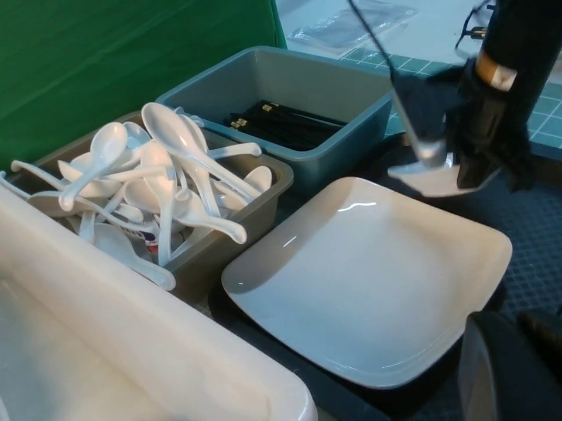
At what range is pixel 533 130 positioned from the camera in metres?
0.73

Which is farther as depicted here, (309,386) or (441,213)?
(441,213)

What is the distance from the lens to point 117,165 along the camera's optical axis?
62.1 centimetres

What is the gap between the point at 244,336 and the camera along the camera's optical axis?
510 millimetres

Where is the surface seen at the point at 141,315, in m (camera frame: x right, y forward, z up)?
(-0.102, 0.390, -0.077)

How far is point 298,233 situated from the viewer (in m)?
0.62

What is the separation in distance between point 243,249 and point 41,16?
36.5cm

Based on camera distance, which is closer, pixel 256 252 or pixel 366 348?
pixel 366 348

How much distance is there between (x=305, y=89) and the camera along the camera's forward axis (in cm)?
83.2

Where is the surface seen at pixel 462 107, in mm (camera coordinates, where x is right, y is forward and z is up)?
(150, 433, 85)

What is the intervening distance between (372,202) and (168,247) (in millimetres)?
252

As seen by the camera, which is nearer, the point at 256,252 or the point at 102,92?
the point at 256,252

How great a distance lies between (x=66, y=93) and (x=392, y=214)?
438 millimetres

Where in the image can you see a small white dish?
(426, 178)

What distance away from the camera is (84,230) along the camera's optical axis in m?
0.56

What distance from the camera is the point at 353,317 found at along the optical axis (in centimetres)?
51.6

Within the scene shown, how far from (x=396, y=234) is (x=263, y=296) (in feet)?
0.55

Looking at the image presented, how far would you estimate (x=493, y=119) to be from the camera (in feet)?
1.40
